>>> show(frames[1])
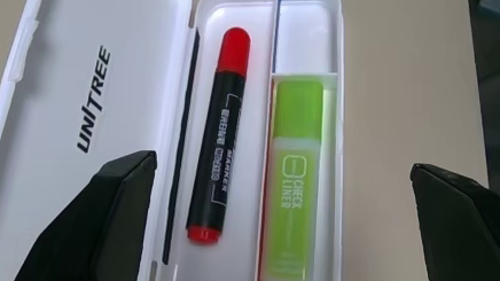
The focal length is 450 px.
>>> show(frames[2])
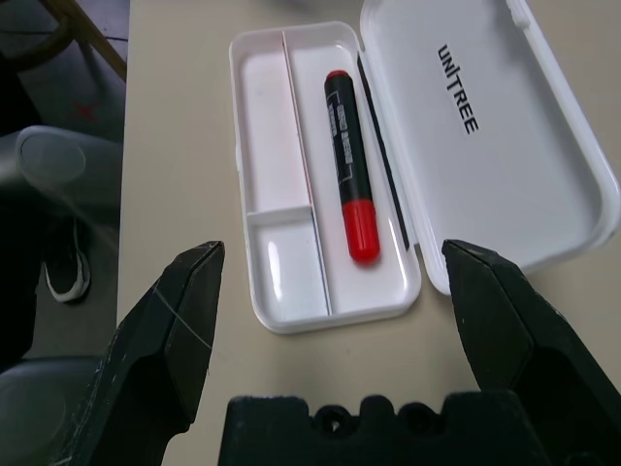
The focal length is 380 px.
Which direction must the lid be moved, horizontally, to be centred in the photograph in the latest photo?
left

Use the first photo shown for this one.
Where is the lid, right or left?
left

